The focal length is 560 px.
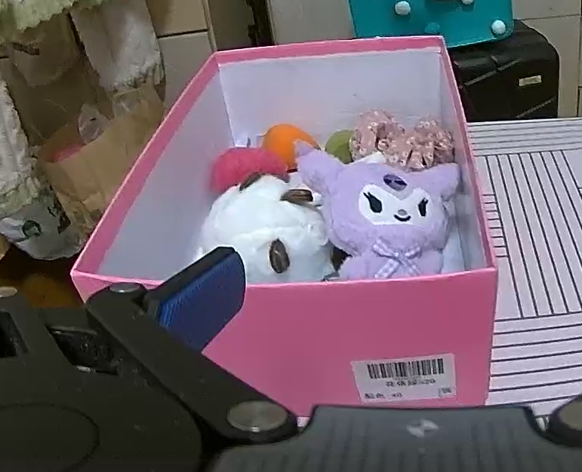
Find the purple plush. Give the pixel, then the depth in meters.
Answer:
[389, 219], 0.315 meters

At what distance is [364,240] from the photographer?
1.033ft

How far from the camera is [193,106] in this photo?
433 mm

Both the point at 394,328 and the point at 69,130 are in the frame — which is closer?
the point at 394,328

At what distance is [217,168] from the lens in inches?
18.39

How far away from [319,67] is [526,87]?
0.667 metres

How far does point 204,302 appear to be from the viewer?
0.422 feet

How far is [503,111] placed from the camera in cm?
99.6

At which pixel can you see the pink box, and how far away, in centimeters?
(291, 335), 25.9 centimeters

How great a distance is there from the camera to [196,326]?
0.409 ft

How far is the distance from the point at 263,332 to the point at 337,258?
0.112 m

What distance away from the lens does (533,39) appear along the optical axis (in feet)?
3.150

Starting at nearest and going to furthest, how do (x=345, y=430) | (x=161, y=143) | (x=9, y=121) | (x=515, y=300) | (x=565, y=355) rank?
(x=345, y=430)
(x=565, y=355)
(x=515, y=300)
(x=161, y=143)
(x=9, y=121)

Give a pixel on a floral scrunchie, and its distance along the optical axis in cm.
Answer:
[404,139], 42.9 cm

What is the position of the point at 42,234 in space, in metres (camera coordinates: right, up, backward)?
(-0.594, -0.022, -1.252)

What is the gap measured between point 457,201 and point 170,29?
109.5 centimetres

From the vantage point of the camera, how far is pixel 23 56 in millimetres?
1277

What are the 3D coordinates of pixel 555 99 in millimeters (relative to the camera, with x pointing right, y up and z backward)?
(512, 259, -987)

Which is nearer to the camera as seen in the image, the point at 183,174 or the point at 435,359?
the point at 435,359

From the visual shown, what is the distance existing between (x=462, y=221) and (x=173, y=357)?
1.000 ft

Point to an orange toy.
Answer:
(289, 139)
